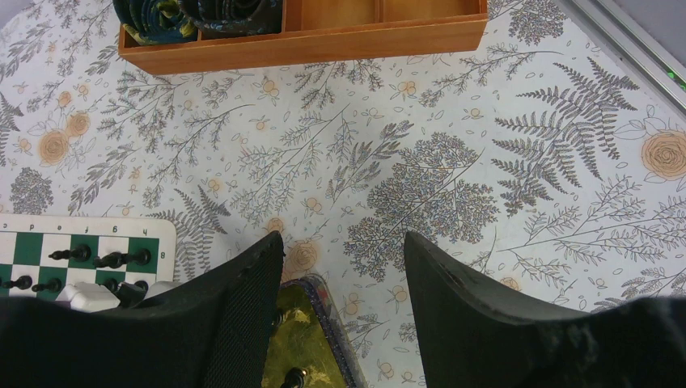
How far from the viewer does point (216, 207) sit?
360 mm

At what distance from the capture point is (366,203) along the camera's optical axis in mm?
332

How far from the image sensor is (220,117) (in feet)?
1.21

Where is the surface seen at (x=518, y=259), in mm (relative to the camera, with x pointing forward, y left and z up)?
(304, -150, -54)

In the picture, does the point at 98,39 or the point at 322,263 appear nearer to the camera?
the point at 322,263

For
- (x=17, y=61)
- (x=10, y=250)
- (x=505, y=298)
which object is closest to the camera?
(x=505, y=298)

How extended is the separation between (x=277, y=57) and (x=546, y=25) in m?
0.26

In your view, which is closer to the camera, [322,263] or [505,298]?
[505,298]

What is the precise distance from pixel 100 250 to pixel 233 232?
15.7 centimetres

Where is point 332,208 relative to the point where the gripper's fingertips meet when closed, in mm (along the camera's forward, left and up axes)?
(189, 13, 8)

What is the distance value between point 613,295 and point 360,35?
0.31 meters

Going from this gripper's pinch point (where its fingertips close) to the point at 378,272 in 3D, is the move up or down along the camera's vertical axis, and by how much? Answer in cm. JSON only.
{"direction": "down", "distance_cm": 5.1}

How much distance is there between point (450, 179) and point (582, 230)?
118mm

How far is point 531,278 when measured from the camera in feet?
0.99

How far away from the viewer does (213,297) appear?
79mm

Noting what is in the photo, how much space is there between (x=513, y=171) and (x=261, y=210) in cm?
24.0

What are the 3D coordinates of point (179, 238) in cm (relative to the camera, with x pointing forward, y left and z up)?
(36.4, 17.4, -4.3)

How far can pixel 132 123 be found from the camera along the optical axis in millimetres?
388

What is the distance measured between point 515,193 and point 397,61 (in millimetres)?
166

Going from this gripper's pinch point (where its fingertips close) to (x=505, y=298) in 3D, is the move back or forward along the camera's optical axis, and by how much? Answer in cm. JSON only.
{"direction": "back", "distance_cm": 7.2}

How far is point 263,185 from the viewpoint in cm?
35.3

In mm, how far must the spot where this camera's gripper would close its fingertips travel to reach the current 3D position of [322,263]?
192

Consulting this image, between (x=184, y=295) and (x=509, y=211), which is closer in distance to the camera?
(x=184, y=295)

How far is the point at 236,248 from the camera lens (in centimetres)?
35.2

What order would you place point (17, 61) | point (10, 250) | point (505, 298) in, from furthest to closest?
point (17, 61) → point (10, 250) → point (505, 298)

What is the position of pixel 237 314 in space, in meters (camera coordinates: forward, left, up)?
(0.087, 0.027, -0.029)

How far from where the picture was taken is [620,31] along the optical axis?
31.3 centimetres
